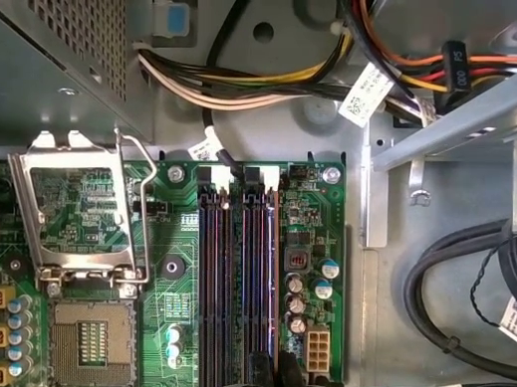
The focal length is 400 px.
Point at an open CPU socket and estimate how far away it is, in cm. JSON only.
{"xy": [92, 343], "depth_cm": 18.7}
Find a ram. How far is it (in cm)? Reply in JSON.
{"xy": [273, 289], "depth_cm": 17.6}
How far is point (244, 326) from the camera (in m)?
0.180
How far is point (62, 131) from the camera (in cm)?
15.8
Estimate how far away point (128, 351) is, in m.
0.185
